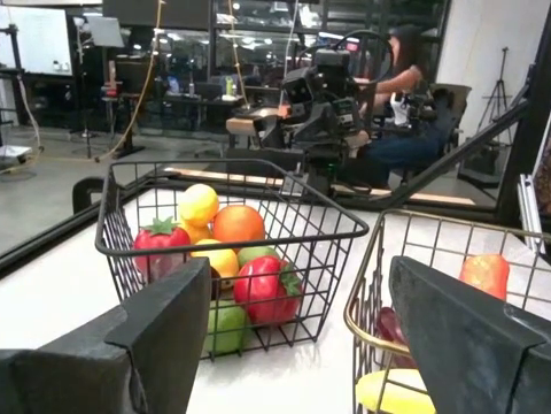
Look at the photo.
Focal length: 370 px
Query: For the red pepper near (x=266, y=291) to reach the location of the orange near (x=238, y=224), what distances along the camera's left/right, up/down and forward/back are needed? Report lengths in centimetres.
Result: left 3, up 6, forward 11
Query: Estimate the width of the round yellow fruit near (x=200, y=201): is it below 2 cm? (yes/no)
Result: No
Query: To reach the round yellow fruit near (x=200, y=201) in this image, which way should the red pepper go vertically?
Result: up
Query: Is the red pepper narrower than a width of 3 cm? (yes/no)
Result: No
